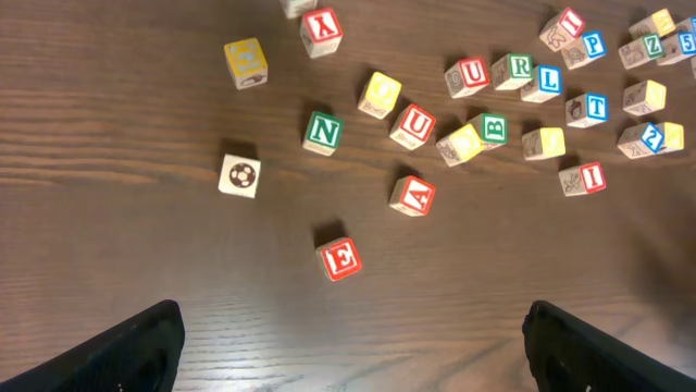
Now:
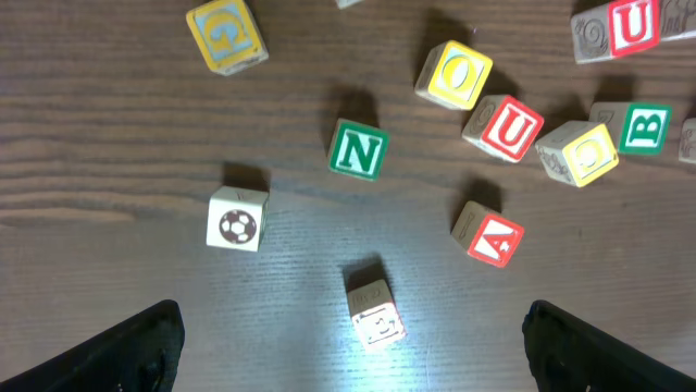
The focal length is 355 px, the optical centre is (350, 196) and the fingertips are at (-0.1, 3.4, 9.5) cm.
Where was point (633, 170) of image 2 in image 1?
[499, 164]
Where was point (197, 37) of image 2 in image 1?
[229, 57]
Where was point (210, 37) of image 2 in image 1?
[237, 58]
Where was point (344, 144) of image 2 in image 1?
[315, 125]
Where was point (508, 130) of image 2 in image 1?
[415, 123]
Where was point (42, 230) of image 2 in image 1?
[84, 187]
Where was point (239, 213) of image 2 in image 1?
[244, 166]
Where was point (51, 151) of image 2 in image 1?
[106, 130]
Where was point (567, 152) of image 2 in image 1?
[452, 139]
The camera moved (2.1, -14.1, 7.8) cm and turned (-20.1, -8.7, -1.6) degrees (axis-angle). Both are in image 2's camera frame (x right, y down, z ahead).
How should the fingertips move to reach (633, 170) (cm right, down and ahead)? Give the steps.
In image 1: (499, 164)
Lens distortion: small
Corrected for the turn = (499, 164) rotated by (20.1, 8.7, 1.6) degrees = (591, 25)
Shift in y = 25 - 170 = -145 px
Pixels from centre = 25 - 196 = -171 px
Depth = (focal length × move down - pixels from centre × move ahead) / shift = (355 × (-14.1) - (-171) × 7.8) / (-145) = (-5005.5 - (-1333.8)) / (-145) = -3671.7 / (-145) = 25.3 cm
Right of the camera ≈ 20.4 cm
Down from the camera ≈ -1.9 cm
Offset = (right, down, depth) - fingertips = (20.4, -1.9, 25.3) - (-0.1, 3.4, 9.5) = (20.5, -5.3, 15.8) cm
Between the fingers? no
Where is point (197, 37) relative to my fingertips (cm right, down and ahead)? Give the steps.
In image 1: (229, 57)
Lens distortion: small
Corrected for the turn = (229, 57) rotated by (20.1, 8.7, 1.6) degrees = (273, -110)
Shift in y = -110 - 37 = -147 px
Pixels from centre = -110 - 196 = -306 px
Depth = (focal length × move down - pixels from centre × move ahead) / shift = (355 × (-14.1) - (-306) × 7.8) / (-147) = (-5005.5 - (-2386.8)) / (-147) = -2618.7 / (-147) = 17.8 cm
Right of the camera ≈ -7.8 cm
Down from the camera ≈ -8.1 cm
Offset = (right, down, depth) - fingertips = (-7.8, -8.1, 17.8) - (-0.1, 3.4, 9.5) = (-7.7, -11.5, 8.3) cm
Between the fingers? no
